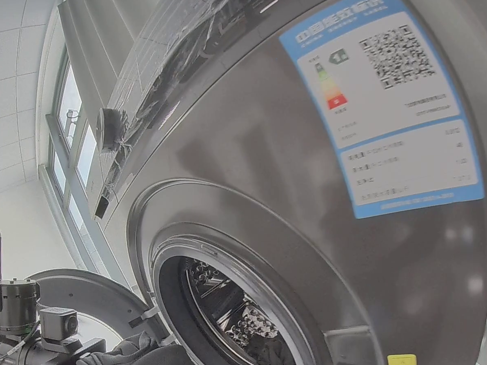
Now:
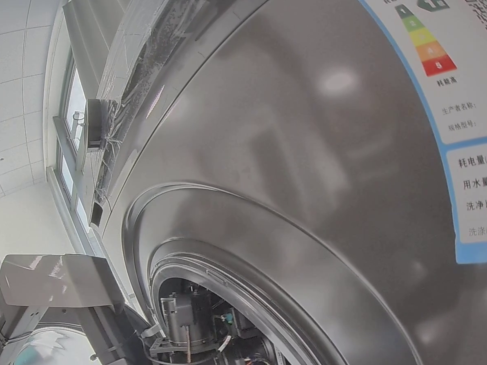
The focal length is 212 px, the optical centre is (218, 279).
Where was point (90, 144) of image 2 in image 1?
[103, 146]
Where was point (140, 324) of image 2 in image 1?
[140, 306]
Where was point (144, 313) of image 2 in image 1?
[143, 296]
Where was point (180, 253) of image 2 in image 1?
[179, 235]
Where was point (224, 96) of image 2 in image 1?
[214, 121]
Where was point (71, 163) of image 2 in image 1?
[64, 161]
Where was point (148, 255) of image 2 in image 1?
[150, 239]
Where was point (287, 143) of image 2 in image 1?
[253, 153]
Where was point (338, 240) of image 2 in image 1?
[286, 212]
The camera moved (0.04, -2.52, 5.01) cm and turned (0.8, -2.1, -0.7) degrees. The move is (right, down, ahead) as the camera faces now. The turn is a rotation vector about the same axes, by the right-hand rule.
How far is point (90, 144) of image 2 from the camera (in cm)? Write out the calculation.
In image 1: (103, 146)
Lens distortion: too large to triangulate
Depth by eye ≈ 17.6 cm
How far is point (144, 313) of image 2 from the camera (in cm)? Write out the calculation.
In image 1: (143, 296)
Lens distortion: small
Corrected for the turn = (143, 296) rotated by (-0.8, 2.1, 0.7) degrees = (151, 298)
Parallax in y = 298 − 313 = -15 px
Pixels from centre = 298 − 279 = 19 px
Depth = (focal length × move down − pixels from centre × move ahead) ÷ parallax = (212 × (-2.52) − 19 × 5.01) ÷ (-15) = (-534.24 − 95.19) ÷ (-15) = -629.43 ÷ (-15) = 42.0 cm
